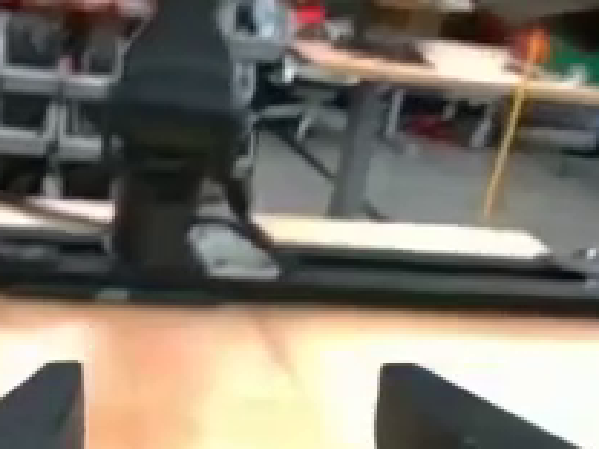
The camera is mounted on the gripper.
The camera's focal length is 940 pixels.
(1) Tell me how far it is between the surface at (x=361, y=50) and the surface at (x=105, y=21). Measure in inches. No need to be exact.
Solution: about 28 in
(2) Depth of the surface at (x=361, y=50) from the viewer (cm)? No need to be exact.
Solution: about 248 cm
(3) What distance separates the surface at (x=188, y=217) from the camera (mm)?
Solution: about 604 mm
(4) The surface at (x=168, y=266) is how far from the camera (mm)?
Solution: about 607 mm
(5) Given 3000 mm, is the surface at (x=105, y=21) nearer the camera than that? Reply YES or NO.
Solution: YES
